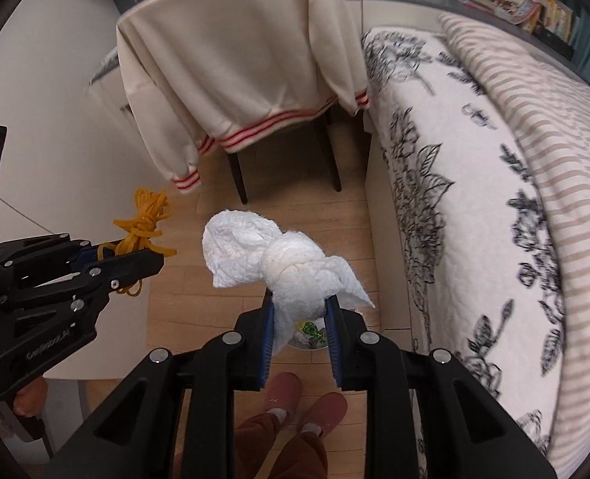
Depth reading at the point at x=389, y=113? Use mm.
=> 395 millimetres.
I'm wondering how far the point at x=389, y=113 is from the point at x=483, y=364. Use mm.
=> 441 millimetres.
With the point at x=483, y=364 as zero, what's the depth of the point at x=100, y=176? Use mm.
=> 521 millimetres.
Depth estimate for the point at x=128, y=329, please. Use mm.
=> 788 millimetres.
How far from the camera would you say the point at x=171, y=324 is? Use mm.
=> 887 millimetres.
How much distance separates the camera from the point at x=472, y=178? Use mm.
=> 238 millimetres.
